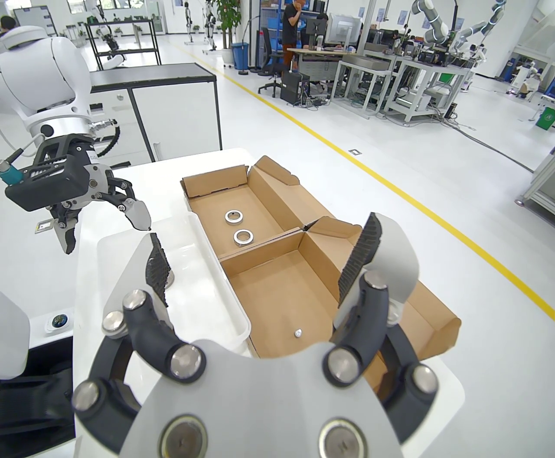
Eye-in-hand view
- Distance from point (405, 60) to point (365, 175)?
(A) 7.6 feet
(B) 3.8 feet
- (A)
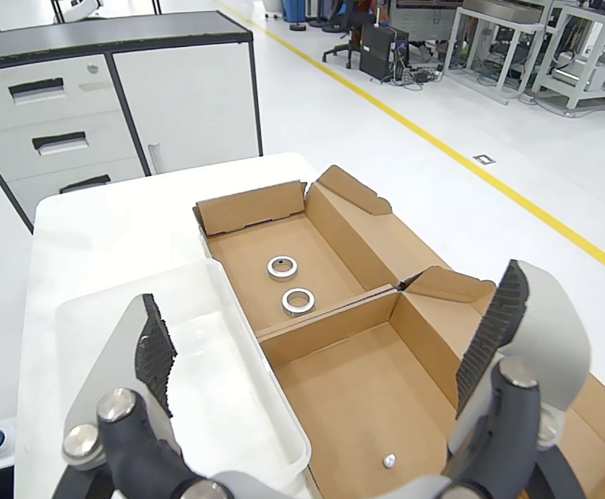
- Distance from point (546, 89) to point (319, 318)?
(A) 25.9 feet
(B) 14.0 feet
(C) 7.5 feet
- (B)
